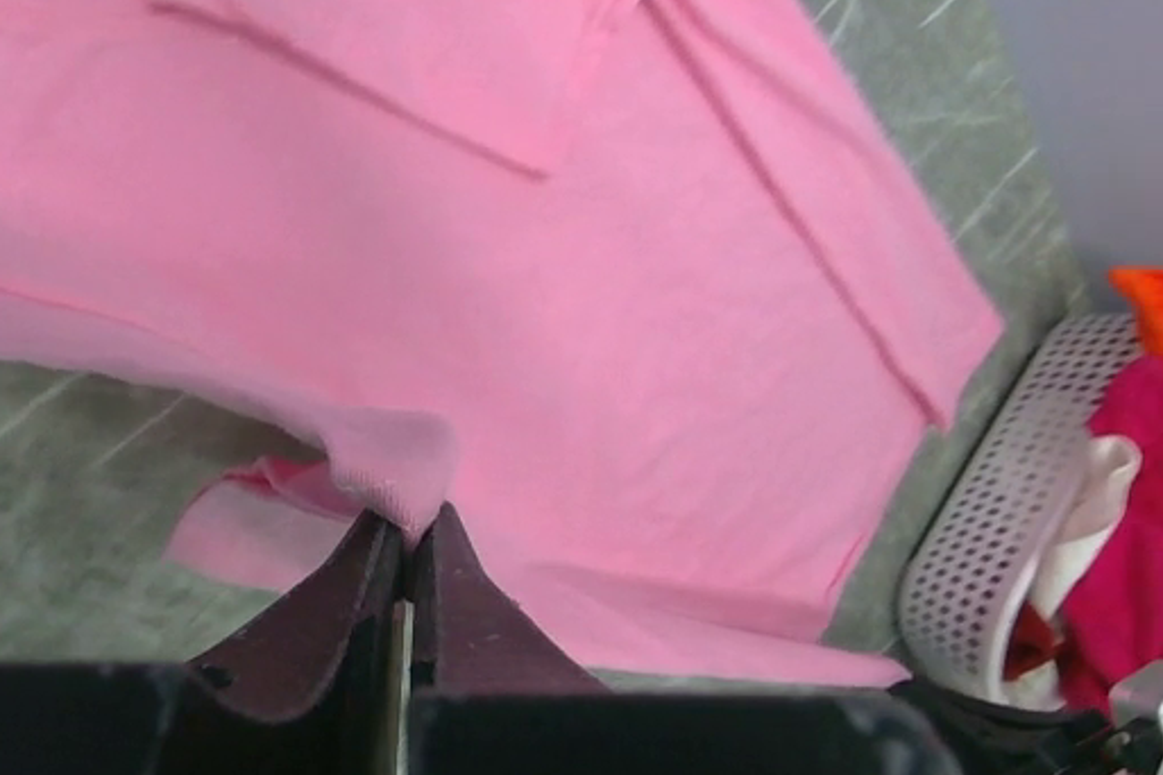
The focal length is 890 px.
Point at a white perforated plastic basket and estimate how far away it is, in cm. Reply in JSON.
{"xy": [971, 569], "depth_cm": 61.3}
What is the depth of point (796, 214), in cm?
49.1
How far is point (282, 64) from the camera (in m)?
0.315
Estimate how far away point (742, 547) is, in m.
0.537
